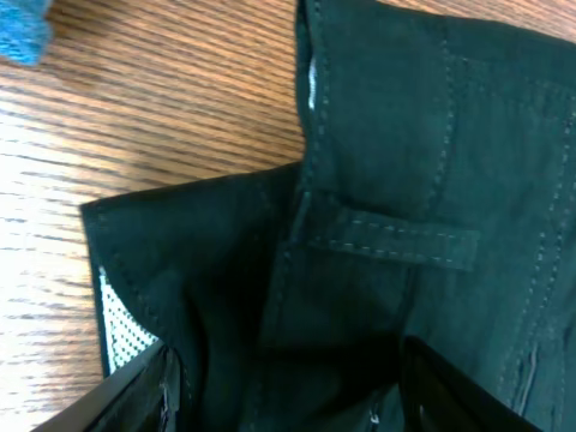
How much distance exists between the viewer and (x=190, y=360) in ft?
0.305

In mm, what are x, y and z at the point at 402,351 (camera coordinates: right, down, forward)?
(27, 32, 92)

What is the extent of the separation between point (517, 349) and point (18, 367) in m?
0.163

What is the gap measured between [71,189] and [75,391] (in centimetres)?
4.9

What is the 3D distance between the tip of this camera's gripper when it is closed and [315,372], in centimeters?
2.0

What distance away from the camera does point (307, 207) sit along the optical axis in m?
0.105

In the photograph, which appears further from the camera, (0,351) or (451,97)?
(451,97)

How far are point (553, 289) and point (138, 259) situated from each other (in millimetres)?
155

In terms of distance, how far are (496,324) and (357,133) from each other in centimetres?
9.1

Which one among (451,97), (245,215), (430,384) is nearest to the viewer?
(430,384)

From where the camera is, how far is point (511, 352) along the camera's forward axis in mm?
147

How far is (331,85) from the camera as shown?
0.108m

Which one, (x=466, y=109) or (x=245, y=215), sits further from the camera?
(x=466, y=109)

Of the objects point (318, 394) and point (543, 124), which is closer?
point (318, 394)

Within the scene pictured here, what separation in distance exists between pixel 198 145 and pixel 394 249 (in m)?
0.064

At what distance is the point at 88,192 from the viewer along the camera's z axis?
0.091 m

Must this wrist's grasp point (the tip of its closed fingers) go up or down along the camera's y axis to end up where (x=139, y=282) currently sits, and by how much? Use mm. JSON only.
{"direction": "up", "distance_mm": 19}

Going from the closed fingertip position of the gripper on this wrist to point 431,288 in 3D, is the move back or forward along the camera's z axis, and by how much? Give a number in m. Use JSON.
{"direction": "forward", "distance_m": 0.032}

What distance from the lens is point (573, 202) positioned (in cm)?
15.0

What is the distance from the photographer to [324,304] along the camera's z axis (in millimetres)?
110

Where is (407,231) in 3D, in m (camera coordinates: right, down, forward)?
(0.037, 0.005, 0.120)

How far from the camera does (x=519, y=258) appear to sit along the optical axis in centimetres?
14.3

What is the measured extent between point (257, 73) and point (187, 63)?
0.059ft

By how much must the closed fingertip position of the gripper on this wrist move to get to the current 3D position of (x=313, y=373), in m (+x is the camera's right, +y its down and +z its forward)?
(0.007, 0.011, 0.015)

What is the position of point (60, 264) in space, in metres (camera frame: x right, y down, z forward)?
(-0.052, 0.011, 0.090)

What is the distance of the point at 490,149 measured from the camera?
5.21 inches

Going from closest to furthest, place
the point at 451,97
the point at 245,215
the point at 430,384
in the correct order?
the point at 430,384, the point at 245,215, the point at 451,97
